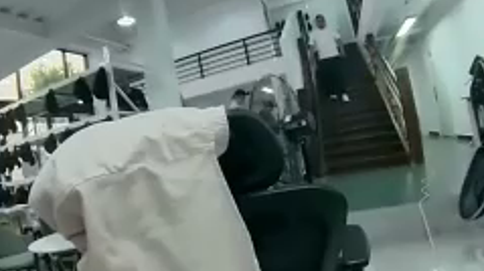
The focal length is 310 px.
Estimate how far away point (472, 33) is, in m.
3.216
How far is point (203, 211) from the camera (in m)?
0.387
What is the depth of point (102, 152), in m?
0.365
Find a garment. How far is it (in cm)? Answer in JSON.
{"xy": [140, 195], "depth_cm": 36.6}
